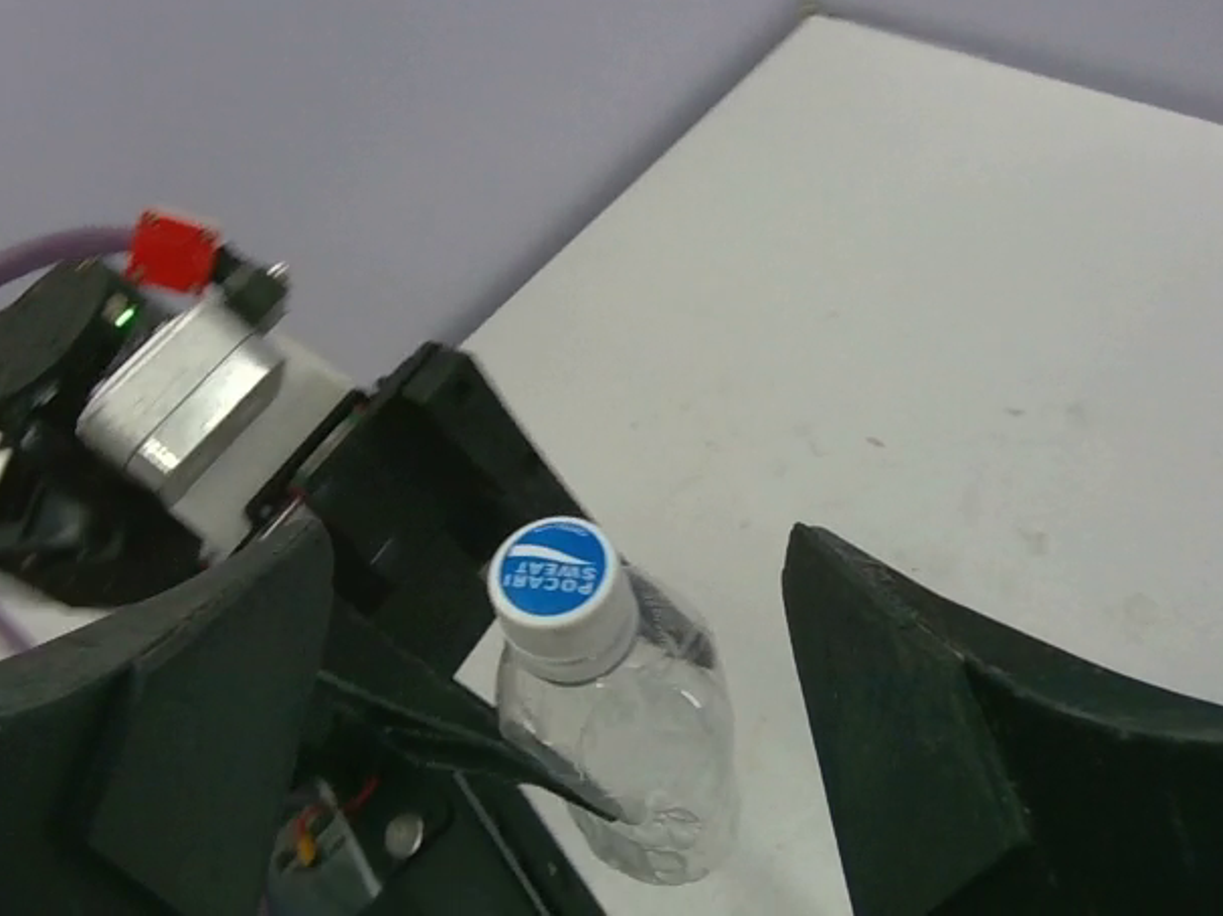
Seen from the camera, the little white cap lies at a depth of 18.3 cm.
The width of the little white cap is 2.8 cm.
